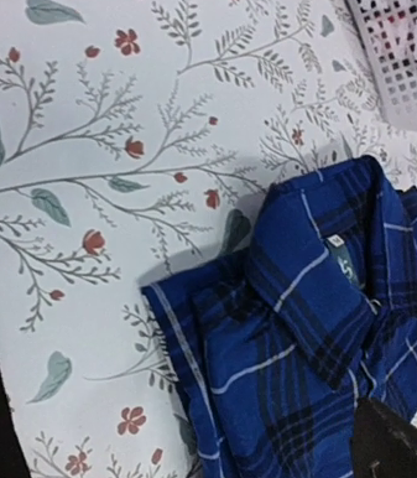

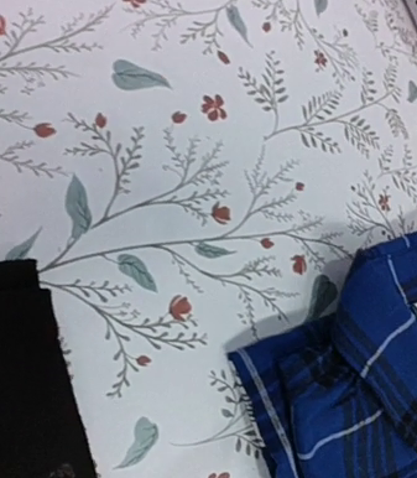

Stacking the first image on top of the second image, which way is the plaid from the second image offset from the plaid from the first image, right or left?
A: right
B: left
A: right
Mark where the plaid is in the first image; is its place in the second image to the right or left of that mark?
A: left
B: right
B: right
